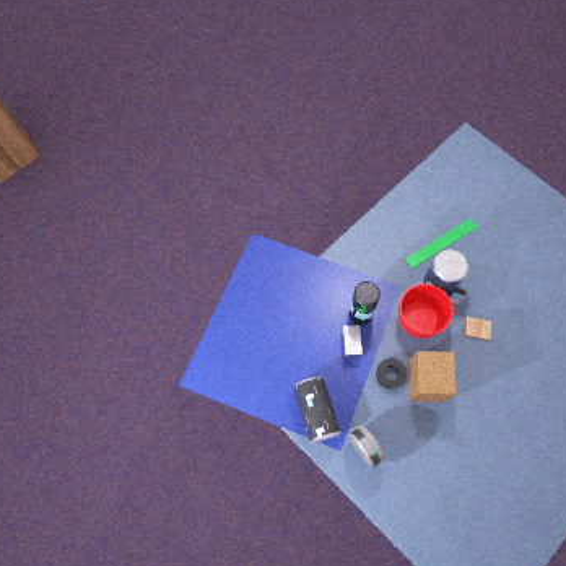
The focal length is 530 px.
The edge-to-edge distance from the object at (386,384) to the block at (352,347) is 41 mm.
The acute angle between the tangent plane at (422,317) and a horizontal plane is 0°.
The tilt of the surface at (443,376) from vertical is 90°.
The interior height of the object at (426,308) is 71 mm.
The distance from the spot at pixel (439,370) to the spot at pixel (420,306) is 190 mm.
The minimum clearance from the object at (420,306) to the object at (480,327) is 55 mm.
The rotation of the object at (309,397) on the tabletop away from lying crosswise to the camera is 74°.
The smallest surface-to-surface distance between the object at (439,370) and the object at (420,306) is 42 mm.
